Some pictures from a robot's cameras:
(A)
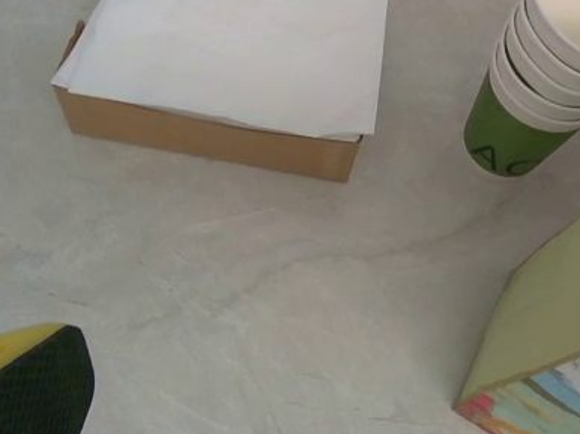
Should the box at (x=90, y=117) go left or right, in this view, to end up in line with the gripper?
Right
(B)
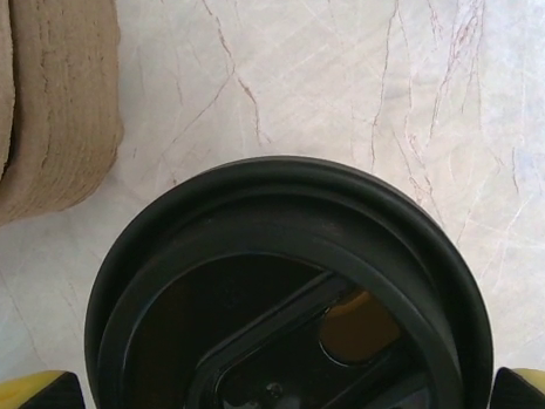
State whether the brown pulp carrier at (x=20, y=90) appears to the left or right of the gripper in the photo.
Left
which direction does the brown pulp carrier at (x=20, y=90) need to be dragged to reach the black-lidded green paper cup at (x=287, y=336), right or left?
Right
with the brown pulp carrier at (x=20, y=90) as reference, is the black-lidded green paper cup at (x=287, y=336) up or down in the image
Down
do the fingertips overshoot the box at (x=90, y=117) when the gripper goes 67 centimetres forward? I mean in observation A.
Yep
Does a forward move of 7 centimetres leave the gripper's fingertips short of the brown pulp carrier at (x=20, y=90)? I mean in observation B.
Nope
